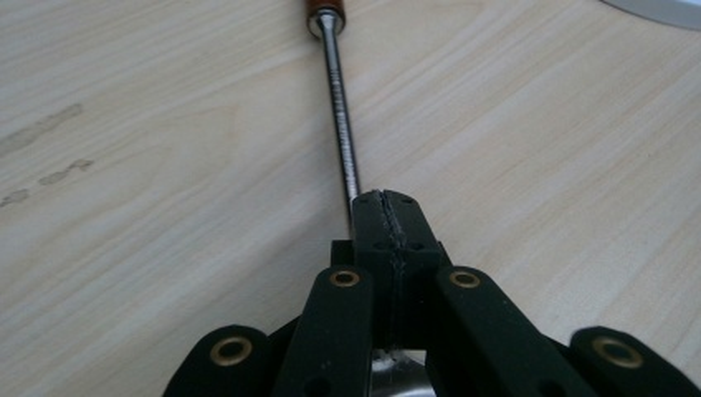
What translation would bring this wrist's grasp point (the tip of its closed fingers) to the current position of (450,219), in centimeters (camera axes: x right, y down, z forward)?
(2.9, 0.0, 2.5)

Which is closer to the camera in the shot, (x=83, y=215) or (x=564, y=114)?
(x=83, y=215)

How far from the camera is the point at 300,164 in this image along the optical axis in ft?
0.475

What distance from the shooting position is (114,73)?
15.9cm

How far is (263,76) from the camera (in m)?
0.161

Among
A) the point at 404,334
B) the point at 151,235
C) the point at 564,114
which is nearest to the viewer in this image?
the point at 404,334

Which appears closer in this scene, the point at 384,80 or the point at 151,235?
the point at 151,235

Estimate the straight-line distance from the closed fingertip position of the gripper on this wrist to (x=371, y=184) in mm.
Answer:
32

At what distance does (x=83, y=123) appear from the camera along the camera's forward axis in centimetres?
14.8

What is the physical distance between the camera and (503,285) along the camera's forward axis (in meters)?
0.129

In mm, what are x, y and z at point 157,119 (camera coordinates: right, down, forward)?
(-81, -33, 150)

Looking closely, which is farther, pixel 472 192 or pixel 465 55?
pixel 465 55

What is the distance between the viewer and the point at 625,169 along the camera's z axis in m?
0.150

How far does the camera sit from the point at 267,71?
162 mm

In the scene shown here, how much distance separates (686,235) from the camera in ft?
0.460

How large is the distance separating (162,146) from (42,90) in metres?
0.063

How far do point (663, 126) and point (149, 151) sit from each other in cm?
22.2

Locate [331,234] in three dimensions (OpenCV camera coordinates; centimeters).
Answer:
(-0.7, 1.3, 13.4)

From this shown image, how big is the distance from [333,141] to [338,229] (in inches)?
1.51

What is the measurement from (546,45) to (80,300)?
224 millimetres

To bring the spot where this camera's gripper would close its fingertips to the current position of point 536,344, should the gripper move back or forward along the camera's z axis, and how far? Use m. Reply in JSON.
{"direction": "back", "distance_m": 0.059}

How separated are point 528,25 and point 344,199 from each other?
0.442ft

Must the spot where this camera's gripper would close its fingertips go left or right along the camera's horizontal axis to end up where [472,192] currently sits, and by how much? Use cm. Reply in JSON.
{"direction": "right", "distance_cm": 3.9}

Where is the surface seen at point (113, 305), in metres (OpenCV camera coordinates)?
(-0.081, 0.036, 0.121)

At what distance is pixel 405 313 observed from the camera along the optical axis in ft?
0.256

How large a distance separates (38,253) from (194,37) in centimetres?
11.1

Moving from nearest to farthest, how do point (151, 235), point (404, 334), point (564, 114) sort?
point (404, 334), point (151, 235), point (564, 114)
